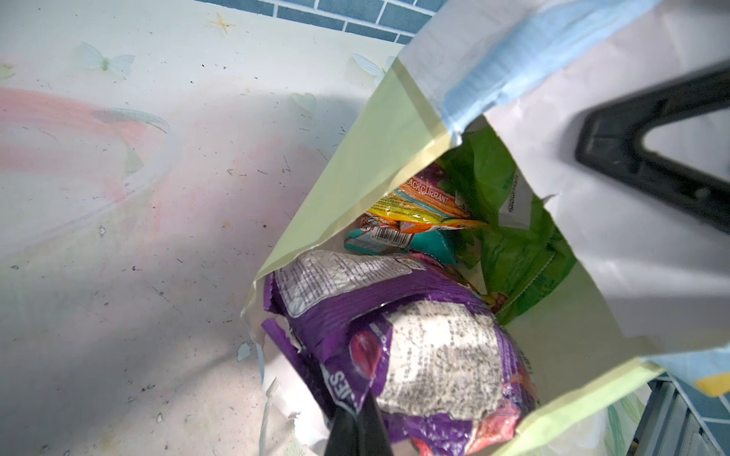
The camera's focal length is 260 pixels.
Q: So how far away from us is the surface at [644, 93] in this picture? Use mm. Return JSON.
A: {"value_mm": 68}
Q: Next: the surface at [285, 64] or the surface at [377, 368], which is closer to the camera? Return JSON.
A: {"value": "surface at [377, 368]"}
Q: Depth reading at the surface at [104, 80]? Use mm. Return JSON.
A: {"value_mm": 241}
